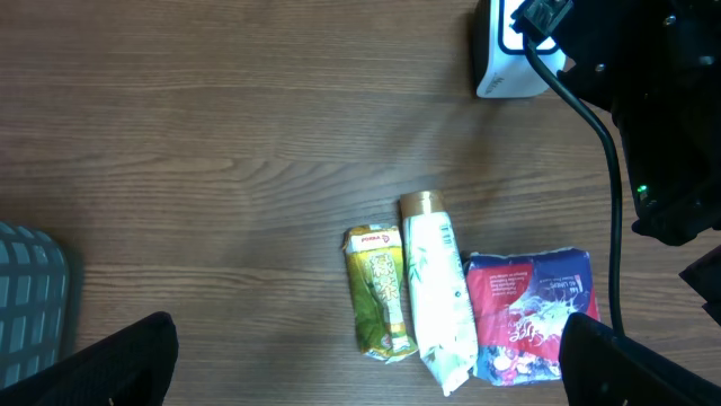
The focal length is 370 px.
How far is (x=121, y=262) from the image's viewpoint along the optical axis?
0.39 metres

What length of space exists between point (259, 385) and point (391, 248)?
202 mm

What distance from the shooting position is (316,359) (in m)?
0.39

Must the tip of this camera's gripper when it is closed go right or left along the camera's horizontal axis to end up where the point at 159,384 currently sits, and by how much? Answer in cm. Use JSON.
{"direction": "left", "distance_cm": 4.8}

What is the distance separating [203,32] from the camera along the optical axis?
0.44m

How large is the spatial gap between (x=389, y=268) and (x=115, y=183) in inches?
12.51

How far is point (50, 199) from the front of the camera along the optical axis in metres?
0.40

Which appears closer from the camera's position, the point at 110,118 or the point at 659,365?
the point at 659,365

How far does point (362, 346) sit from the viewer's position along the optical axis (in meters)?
0.38

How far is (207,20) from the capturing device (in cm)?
44.3

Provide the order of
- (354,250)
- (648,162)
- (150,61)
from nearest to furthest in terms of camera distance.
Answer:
(648,162)
(354,250)
(150,61)

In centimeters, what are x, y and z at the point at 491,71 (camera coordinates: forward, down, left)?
(40.5, -14.7, -14.4)

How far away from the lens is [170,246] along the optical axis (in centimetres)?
40.0

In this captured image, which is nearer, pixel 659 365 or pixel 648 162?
pixel 659 365

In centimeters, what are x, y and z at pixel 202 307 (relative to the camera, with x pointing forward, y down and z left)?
(39.3, 11.1, 17.3)

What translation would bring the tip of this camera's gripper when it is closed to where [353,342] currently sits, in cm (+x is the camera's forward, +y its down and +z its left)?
(30.4, 11.7, 0.9)

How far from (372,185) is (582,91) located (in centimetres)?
23.2

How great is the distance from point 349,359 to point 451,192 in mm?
221

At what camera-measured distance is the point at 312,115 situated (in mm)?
435

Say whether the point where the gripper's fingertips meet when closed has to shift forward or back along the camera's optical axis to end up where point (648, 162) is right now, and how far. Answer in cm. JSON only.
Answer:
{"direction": "forward", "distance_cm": 10.3}

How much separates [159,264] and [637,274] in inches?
21.76

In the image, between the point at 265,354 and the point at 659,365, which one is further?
the point at 265,354

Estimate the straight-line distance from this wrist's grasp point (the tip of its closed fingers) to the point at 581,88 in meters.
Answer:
0.25

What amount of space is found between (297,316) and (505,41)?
0.37 meters

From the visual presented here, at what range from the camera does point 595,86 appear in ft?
0.81

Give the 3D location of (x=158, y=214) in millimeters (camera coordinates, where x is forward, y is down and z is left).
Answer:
(404, 12, 226)

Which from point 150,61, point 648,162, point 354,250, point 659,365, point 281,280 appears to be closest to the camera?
point 659,365
